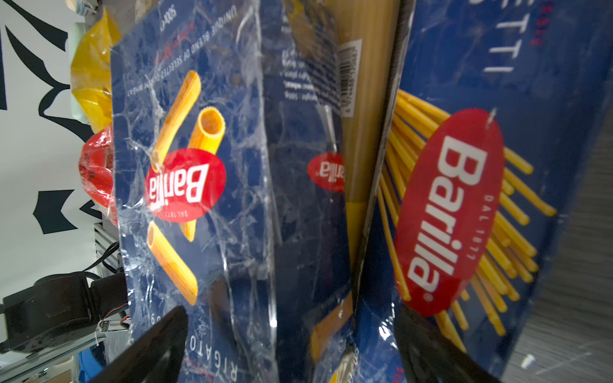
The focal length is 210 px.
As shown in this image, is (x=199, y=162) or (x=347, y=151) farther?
(x=347, y=151)

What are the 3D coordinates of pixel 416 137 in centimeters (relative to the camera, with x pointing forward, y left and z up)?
(9.5, -5.5, 2.3)

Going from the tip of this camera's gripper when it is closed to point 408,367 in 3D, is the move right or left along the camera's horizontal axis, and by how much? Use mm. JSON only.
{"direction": "right", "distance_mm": 47}

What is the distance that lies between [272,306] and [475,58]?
0.116 metres

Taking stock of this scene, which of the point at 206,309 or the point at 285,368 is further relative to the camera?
the point at 206,309

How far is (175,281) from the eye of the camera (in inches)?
4.60

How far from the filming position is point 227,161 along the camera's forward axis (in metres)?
0.091

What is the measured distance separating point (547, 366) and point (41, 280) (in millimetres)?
529

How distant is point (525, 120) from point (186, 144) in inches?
5.58

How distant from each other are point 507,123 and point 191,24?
14.2 centimetres

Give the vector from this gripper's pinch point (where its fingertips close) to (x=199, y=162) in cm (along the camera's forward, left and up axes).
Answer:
(0.7, 4.3, 6.4)

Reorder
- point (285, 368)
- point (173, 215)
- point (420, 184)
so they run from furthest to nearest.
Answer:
point (173, 215)
point (420, 184)
point (285, 368)

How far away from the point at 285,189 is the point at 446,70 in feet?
0.266

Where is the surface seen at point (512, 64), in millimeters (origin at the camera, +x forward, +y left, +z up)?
(77, -79, 43)

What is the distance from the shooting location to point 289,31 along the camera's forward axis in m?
0.080

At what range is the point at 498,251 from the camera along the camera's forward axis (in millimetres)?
84

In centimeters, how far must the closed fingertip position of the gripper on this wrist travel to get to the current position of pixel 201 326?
4.5

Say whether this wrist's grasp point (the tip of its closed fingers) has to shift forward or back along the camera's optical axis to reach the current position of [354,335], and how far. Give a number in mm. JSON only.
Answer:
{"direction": "forward", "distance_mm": 27}

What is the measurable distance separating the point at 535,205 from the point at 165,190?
0.166 m

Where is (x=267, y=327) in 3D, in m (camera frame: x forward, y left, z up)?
(0.075, 0.009, -0.044)

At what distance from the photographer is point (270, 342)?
0.242 ft

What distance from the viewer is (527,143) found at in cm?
7.7

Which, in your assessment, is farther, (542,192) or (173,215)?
(173,215)

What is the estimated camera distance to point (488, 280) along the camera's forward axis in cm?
8.6

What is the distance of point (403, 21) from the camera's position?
0.392 ft

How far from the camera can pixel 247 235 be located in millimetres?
82

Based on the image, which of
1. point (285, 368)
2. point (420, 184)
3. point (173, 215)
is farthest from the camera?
point (173, 215)
